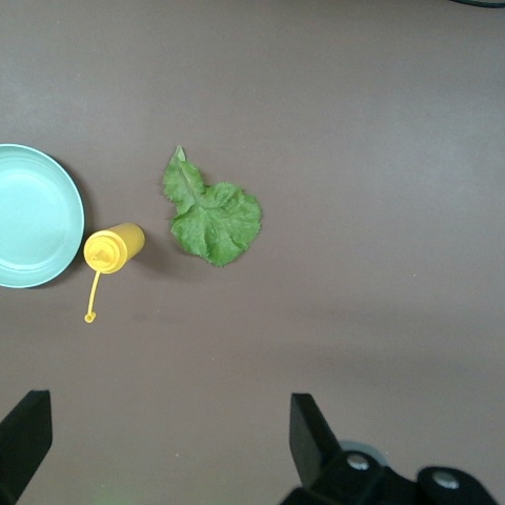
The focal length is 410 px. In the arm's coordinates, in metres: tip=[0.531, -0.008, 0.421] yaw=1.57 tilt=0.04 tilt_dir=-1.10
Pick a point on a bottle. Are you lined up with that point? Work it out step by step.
Bottle: at (112, 253)
Going straight down, the gripper lands at: (202, 257)
Offset right in the picture: about -0.091 m
Offset up in the picture: about 0.026 m
Picture right, in the arm's axes = (cos(yaw), sin(yaw)) = (cos(1.57), sin(1.57)) = (0.001, 1.000)
Picture up, in the arm's axes = (-sin(yaw), cos(yaw)) = (-1.000, 0.001)
Move = offset right * picture right + offset up * picture up = -0.091 * (0.001, 1.000) + 0.026 * (-1.000, 0.001) = (-0.026, -0.091) m
Goal = tip + move = (0.531, -0.008) + (-0.026, -0.091) = (0.505, -0.099) m
Length of the move = sqrt((-0.026)^2 + (-0.091)^2) = 0.095 m
Lined up (within 0.02 m)? 0.095 >= 0.02, so no
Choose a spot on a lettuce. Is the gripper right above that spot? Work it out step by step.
Lettuce: at (213, 214)
Going straight down, the gripper lands at: (202, 257)
Offset right in the picture: about 0.016 m
Offset up in the picture: about 0.061 m
Picture right, in the arm's axes = (cos(yaw), sin(yaw)) = (cos(1.57), sin(1.57)) = (0.001, 1.000)
Picture up, in the arm's axes = (-sin(yaw), cos(yaw)) = (-1.000, 0.001)
Move = offset right * picture right + offset up * picture up = 0.016 * (0.001, 1.000) + 0.061 * (-1.000, 0.001) = (-0.061, 0.016) m
Goal = tip + move = (0.531, -0.008) + (-0.061, 0.016) = (0.470, 0.008) m
Length of the move = sqrt((-0.061)^2 + 0.016^2) = 0.063 m
Lined up (within 0.02 m)? 0.063 >= 0.02, so no
